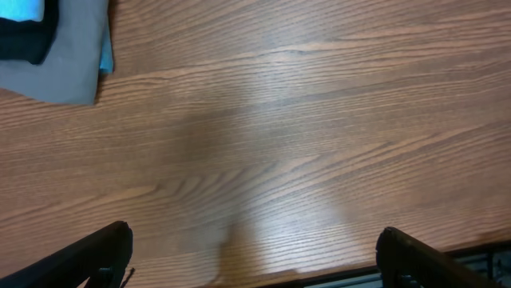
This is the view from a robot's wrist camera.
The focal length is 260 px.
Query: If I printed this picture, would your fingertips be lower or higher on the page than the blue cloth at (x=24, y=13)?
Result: Lower.
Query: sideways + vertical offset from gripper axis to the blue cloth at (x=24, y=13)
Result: Left 21.8 centimetres / up 7.6 centimetres.
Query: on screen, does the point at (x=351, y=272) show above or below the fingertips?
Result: Below.
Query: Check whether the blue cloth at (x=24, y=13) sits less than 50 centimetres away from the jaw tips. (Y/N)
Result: Y.
